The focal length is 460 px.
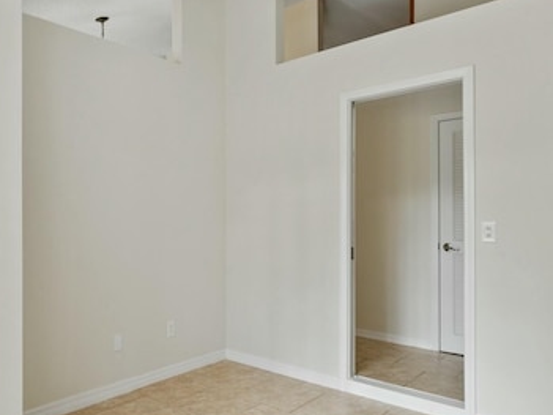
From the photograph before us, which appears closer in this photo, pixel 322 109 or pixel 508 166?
pixel 508 166

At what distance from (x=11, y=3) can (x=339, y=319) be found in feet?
9.71

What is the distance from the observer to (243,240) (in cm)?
417

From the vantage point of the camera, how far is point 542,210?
2.91 metres

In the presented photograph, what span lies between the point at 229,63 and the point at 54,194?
2094mm

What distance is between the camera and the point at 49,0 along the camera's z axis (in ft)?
12.4

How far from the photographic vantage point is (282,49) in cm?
405

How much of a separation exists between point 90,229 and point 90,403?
122cm

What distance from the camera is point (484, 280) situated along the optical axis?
3074 millimetres

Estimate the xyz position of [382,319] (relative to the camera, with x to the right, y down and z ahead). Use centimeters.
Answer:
(107, 118, 508)

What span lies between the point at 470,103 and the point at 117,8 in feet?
10.00

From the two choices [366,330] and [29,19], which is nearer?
[29,19]

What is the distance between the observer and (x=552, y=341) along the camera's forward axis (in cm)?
287

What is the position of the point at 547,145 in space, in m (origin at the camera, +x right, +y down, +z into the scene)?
(1.49, -0.34, 2.90)

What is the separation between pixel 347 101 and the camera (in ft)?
11.8

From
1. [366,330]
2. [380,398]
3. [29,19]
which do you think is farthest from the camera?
[366,330]

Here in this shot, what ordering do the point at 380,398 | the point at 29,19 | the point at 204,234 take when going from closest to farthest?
the point at 29,19, the point at 380,398, the point at 204,234

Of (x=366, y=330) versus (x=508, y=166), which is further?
(x=366, y=330)

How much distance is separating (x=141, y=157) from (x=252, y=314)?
1.68 meters

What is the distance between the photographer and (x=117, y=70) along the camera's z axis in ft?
10.9

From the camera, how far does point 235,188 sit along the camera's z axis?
4.22 meters

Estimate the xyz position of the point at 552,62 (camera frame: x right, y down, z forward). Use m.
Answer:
(1.50, -0.80, 2.89)

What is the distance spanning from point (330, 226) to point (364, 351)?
1.59 m
